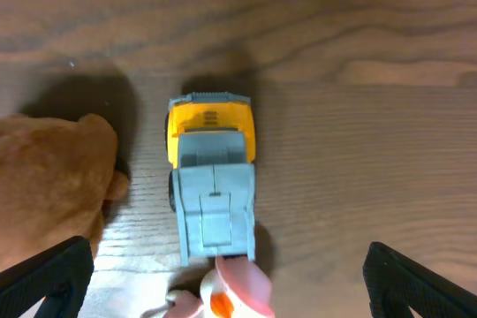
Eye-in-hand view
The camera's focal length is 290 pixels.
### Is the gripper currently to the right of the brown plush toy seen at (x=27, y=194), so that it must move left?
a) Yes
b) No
a

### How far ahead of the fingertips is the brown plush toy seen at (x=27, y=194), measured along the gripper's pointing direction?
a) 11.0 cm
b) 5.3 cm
b

